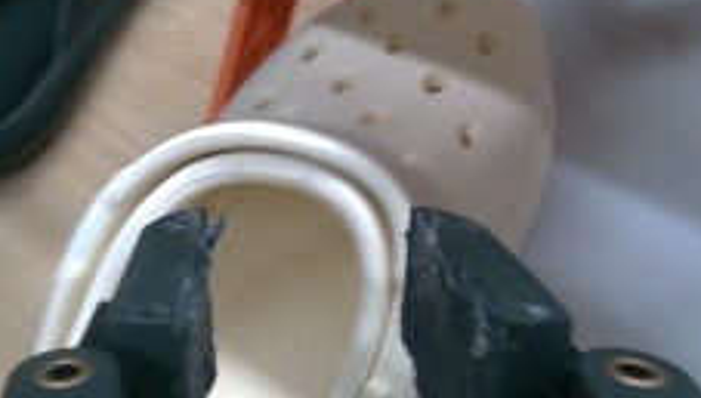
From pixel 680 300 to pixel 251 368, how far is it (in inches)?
5.42

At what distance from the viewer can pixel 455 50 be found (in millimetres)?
209

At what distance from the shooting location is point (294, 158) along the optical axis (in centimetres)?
17.3

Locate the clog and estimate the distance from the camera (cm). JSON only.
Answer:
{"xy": [328, 168], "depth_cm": 17.0}

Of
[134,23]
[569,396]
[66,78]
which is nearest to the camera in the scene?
[569,396]

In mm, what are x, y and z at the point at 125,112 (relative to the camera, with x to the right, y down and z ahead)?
(-107, -41, 308)

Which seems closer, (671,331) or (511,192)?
(511,192)

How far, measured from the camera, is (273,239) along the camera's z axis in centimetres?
19.2

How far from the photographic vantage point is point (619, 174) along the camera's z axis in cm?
26.1

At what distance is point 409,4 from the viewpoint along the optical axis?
0.733 feet

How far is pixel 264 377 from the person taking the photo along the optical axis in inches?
7.59

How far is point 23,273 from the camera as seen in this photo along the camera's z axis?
0.254 m

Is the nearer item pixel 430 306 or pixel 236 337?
pixel 430 306

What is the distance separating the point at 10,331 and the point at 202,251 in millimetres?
187

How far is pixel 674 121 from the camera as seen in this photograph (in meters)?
0.277

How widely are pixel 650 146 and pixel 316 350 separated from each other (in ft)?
0.513

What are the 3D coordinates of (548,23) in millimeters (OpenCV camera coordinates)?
(87, -78, 319)

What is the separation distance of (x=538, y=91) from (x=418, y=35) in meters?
0.040
